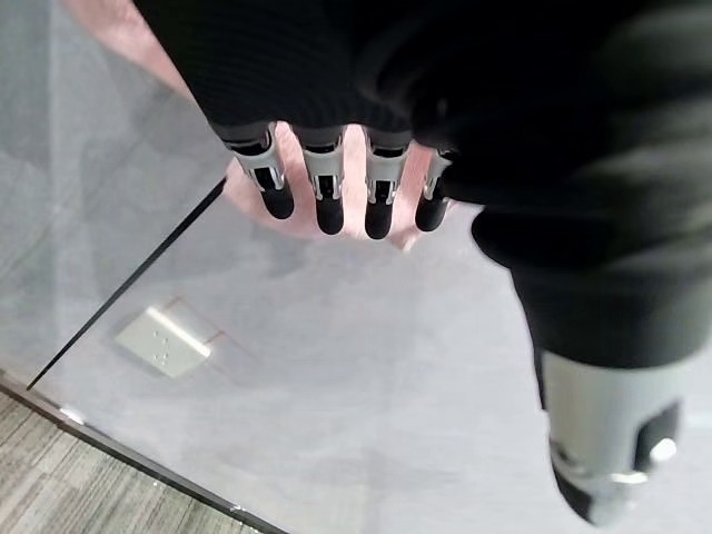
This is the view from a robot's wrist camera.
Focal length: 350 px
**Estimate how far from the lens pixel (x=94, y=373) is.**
55.3 cm

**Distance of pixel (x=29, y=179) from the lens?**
36.8 cm

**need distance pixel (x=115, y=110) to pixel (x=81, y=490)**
62.8 cm

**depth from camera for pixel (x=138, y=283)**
42.6 cm

